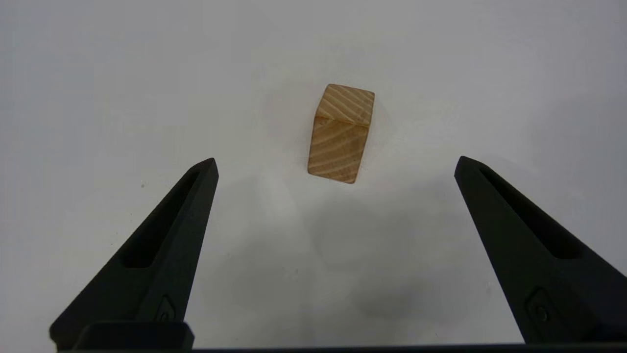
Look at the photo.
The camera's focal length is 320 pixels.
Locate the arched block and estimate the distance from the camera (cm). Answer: arched block not visible
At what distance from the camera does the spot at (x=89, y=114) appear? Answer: 16.6 centimeters
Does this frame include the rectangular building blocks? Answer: yes
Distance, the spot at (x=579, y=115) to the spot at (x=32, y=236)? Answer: 28.6 centimeters
